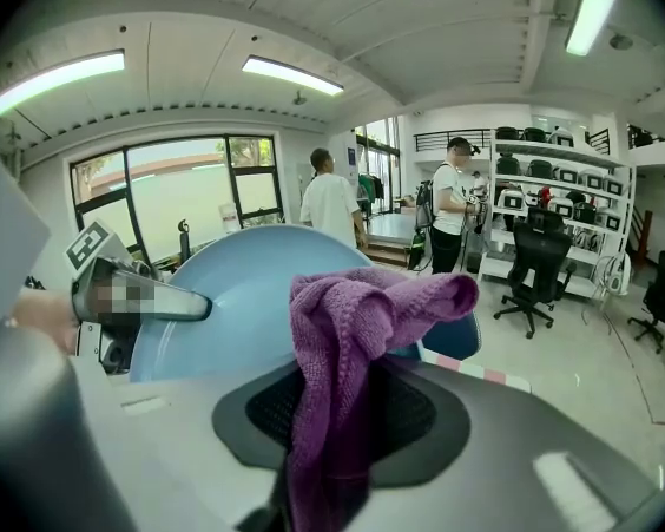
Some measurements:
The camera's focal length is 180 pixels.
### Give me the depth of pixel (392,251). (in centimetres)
318.7 cm

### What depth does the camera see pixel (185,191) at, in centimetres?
246.1 cm

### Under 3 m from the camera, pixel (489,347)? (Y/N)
Y

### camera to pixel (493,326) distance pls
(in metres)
1.345 m

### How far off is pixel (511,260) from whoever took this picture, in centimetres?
191.7 cm

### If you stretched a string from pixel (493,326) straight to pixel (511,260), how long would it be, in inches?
53.3 in

